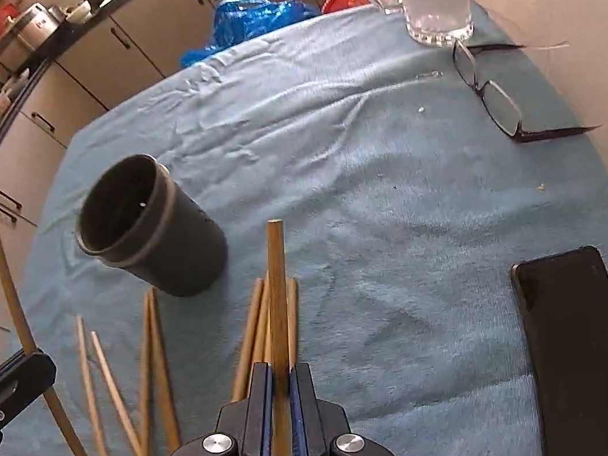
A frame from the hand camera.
(1) If the robot grabbed the dark grey cylinder seen at column 138, row 222 when it meant to grab the dark phone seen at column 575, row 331, did it err to the left or right?
Solution: left
(2) Which would survive longer if the image were gradually cropped from the right: the dark phone or the dark grey cylinder seen at column 138, row 222?
Solution: the dark grey cylinder
(3) Which of the dark phone or the dark grey cylinder seen at column 138, row 222 survives longer if the picture is cropped downward from its top?
Solution: the dark phone
